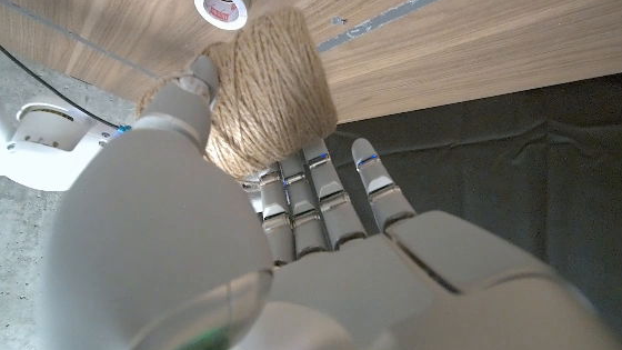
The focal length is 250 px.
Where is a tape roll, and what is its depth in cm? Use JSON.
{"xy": [222, 5], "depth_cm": 32.4}
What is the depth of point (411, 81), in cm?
43.6
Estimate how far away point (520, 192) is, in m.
0.386
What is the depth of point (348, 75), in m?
0.446
